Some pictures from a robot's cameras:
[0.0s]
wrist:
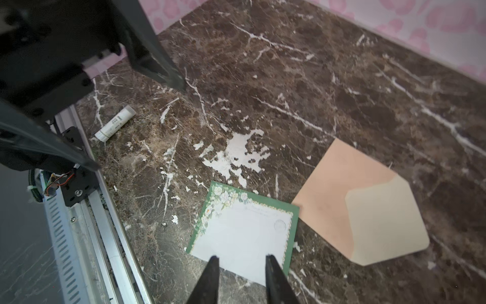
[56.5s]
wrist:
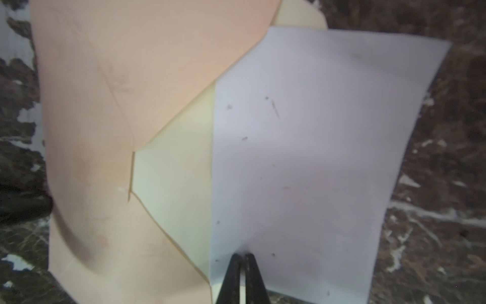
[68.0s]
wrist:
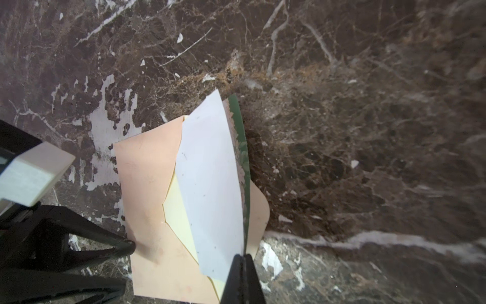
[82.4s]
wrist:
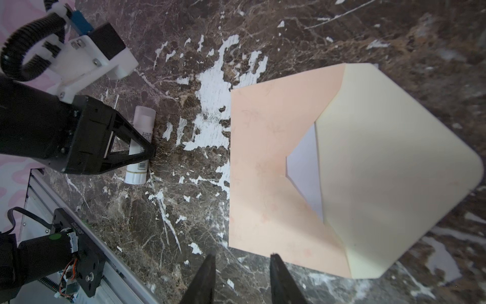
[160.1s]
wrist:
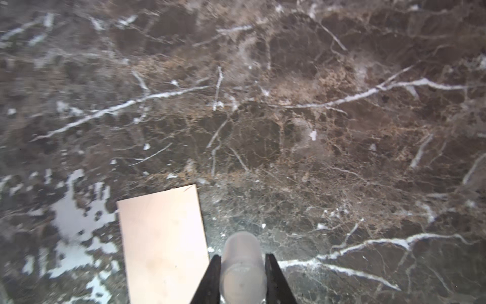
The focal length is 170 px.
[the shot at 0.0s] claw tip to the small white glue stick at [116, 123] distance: 0.448 metres
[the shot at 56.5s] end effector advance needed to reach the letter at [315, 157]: 0.008 metres
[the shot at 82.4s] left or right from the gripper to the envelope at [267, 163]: Right
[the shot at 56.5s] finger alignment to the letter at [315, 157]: 0.036 metres right, 0.049 metres up
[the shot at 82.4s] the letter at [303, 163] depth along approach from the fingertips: 0.070 metres
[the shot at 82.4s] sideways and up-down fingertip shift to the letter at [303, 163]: 0.057 metres right, 0.010 metres up
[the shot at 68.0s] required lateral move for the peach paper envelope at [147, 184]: Left
